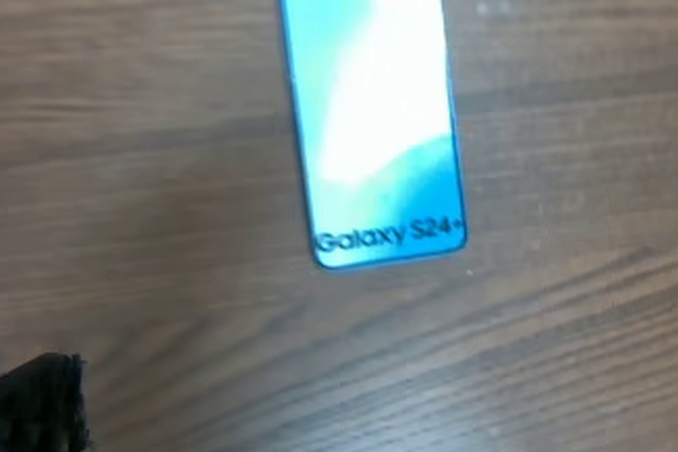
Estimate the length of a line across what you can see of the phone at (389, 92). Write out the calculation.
Physical size: about 7.4 cm
Edges: (295, 104), (449, 85)
Apparent size = sqrt((449 - 295)^2 + (104 - 85)^2) = 155 px
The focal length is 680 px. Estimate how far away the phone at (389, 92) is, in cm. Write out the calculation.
Depth = focal length * physical size / apparent size = 680 * 7.4 / 155 = 32.5 cm
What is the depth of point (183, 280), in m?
0.32
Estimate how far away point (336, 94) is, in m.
0.32
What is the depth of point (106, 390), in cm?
31.5
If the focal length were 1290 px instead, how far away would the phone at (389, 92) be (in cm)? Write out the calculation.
Depth = focal length * physical size / apparent size = 1290 * 7.4 / 155 = 61.6 cm
